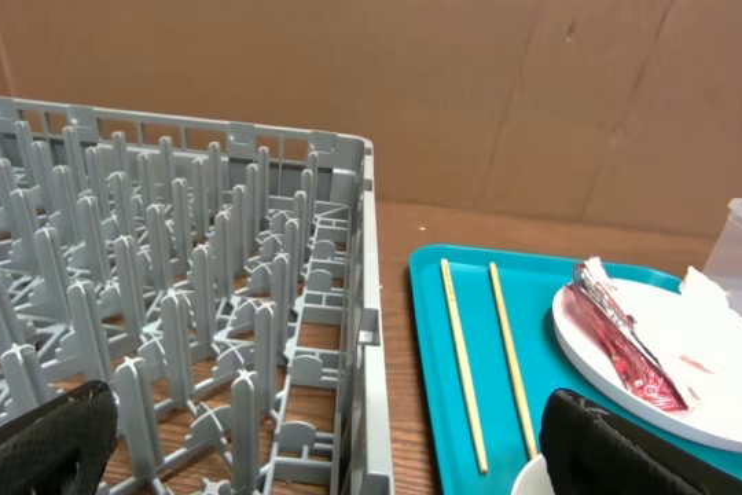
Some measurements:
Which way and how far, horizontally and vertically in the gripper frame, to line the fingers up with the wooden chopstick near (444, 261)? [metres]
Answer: Right: 0.117 meters, then down: 0.144 meters.
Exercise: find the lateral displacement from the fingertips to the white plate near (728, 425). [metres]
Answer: Right: 0.279 meters.
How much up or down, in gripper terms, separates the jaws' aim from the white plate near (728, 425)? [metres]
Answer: Down: 0.175 meters.
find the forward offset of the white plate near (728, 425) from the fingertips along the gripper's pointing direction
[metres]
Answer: Around 0.153 meters.
